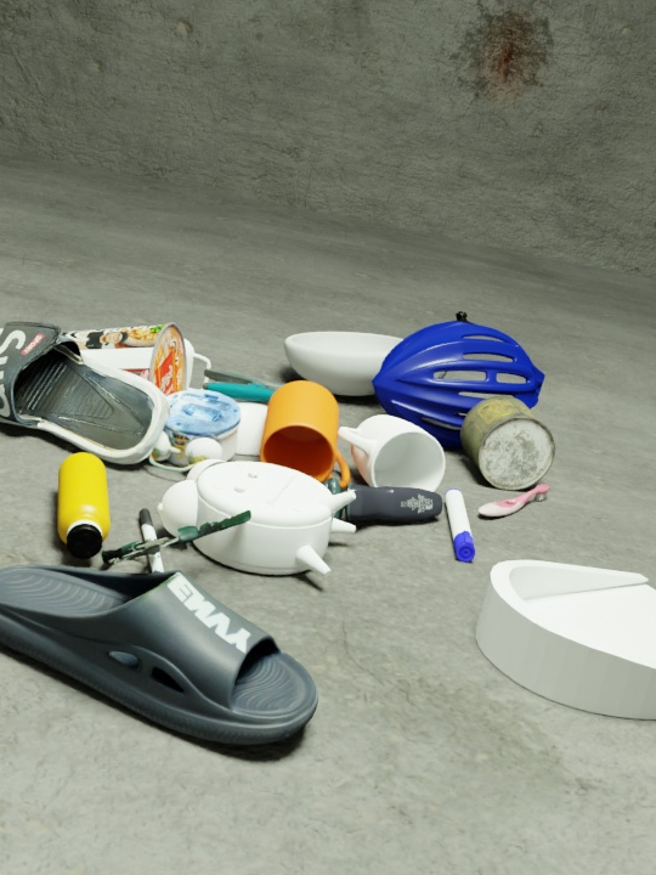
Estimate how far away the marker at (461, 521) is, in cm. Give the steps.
Opposite edges: (452, 488), (467, 562)
True size across the line of sight ≈ 7.6 cm
Apparent size = √((467 - 452)² + (562 - 488)²) = 76 px
Focal length ≈ 1110 px
Distance = focal length × true size / apparent size = 1110 × 7.6 / 76 = 111.0 cm
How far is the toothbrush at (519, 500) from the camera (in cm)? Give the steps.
Opposite edges: (478, 516), (548, 490)
True size across the line of sight ≈ 8.1 cm
Apparent size = √((548 - 478)² + (516 - 490)²) = 75 px
Distance = focal length × true size / apparent size = 1110 × 8.1 / 75 = 119.9 cm
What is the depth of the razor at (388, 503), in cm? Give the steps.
Opposite edges: (338, 511), (442, 511)
True size across the line of sight ≈ 10.2 cm
Apparent size = 442 - 338 = 104 px
Distance = focal length × true size / apparent size = 1110 × 10.2 / 104 = 108.9 cm
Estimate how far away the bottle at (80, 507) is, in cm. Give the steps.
Opposite edges: (83, 451), (83, 560)
True size across the line of sight ≈ 9.4 cm
Apparent size = 560 - 451 = 109 px
Distance = focal length × true size / apparent size = 1110 × 9.4 / 109 = 95.7 cm
